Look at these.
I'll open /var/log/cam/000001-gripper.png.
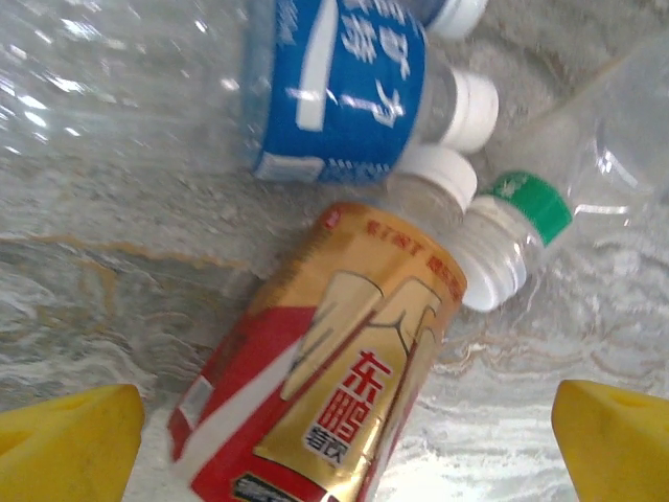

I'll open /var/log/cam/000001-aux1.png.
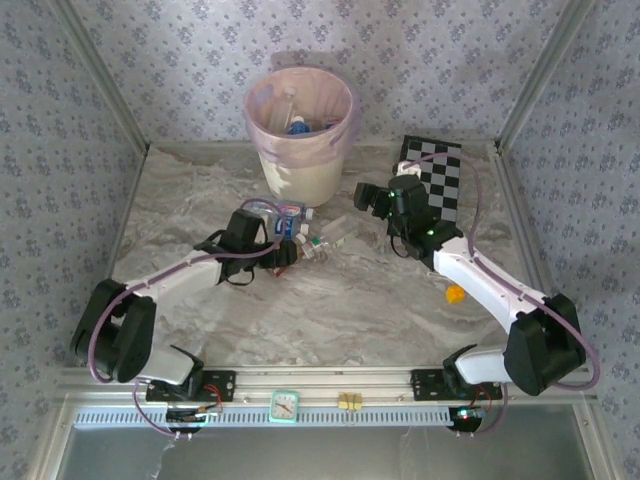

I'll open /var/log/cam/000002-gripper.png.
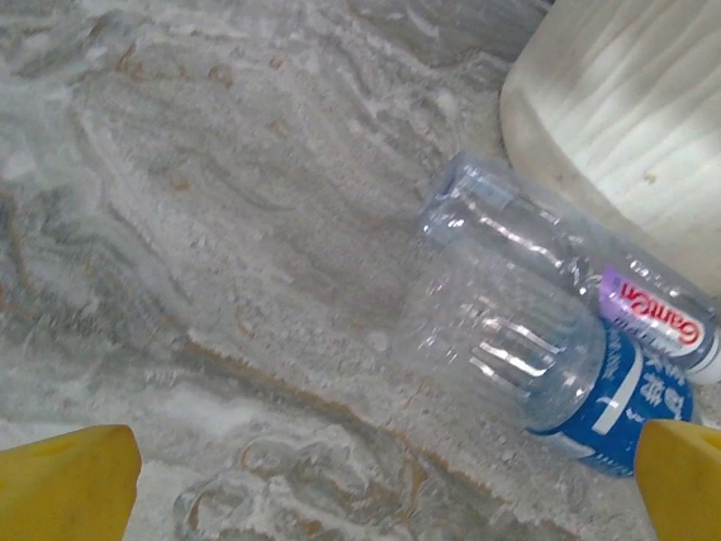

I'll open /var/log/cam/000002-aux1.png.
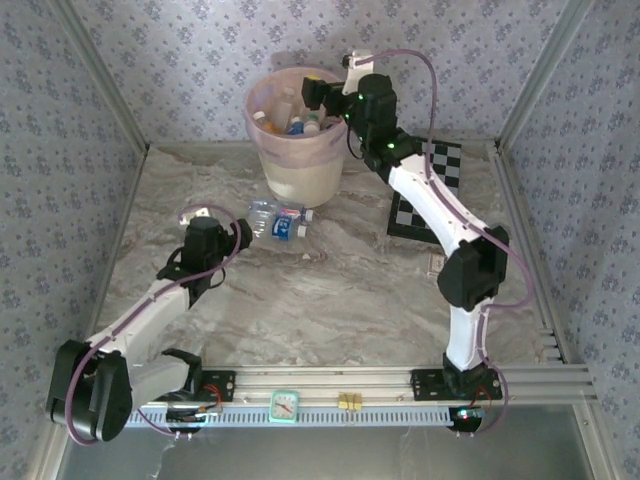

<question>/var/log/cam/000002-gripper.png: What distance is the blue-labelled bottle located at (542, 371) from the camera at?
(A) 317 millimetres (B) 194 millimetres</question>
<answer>(B) 194 millimetres</answer>
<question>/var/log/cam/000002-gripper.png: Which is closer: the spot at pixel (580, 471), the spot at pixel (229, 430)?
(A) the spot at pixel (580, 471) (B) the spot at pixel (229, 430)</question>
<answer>(B) the spot at pixel (229, 430)</answer>
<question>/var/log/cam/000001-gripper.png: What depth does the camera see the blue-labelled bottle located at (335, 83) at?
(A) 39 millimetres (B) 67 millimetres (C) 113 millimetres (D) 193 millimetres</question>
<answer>(C) 113 millimetres</answer>
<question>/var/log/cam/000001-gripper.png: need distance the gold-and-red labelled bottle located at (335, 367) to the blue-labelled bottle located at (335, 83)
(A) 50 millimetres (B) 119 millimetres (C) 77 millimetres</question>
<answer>(C) 77 millimetres</answer>
